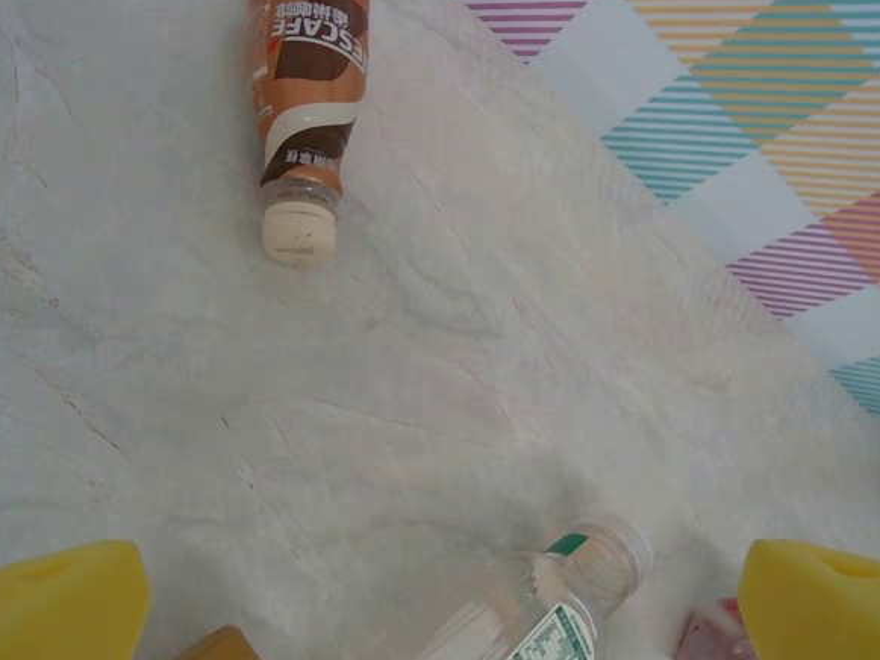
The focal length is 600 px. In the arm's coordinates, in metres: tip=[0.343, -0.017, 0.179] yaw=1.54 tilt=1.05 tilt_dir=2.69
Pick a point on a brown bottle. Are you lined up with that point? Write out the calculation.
Brown bottle: pixel (306, 26)
Where the gripper would land if lowered vertically: (179, 611)
Gap right in the picture: about -0.004 m
Gap up in the picture: about 0.236 m
Picture right, in the arm's axes = (cos(yaw), sin(yaw)) = (cos(1.54), sin(1.54)) = (0.031, 1.000)
Picture up, in the arm's axes = (-sin(yaw), cos(yaw)) = (-1.000, 0.031)
Move = gap right * picture right + gap up * picture up = -0.004 * (0.031, 1.000) + 0.236 * (-1.000, 0.031) = (-0.236, 0.003) m
New position = tip + move = (0.343, -0.017) + (-0.236, 0.003) = (0.107, -0.014) m
Distance to move = sqrt((-0.236)^2 + 0.003^2) = 0.236 m
Lined up (within 0.02 m)? 0.236 >= 0.02, so no
